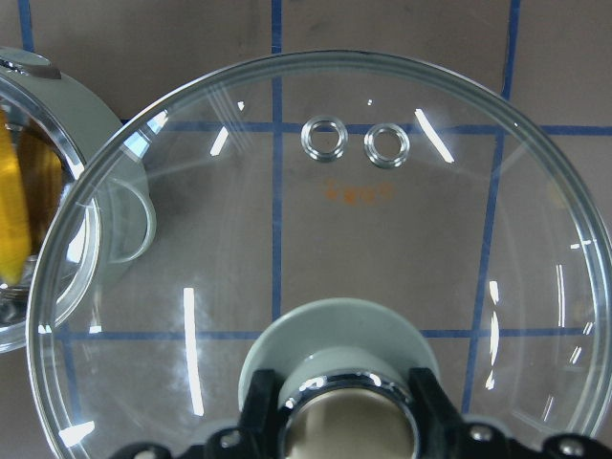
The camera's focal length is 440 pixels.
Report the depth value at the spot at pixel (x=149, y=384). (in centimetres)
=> 47.7 centimetres
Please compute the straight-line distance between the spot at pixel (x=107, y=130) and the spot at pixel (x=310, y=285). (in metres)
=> 0.258 metres
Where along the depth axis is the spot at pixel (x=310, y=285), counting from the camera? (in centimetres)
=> 49.8 centimetres
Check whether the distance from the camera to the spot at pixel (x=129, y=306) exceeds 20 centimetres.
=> Yep
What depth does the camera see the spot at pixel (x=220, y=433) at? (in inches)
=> 4.4 inches
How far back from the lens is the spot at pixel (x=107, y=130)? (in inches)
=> 15.4 inches
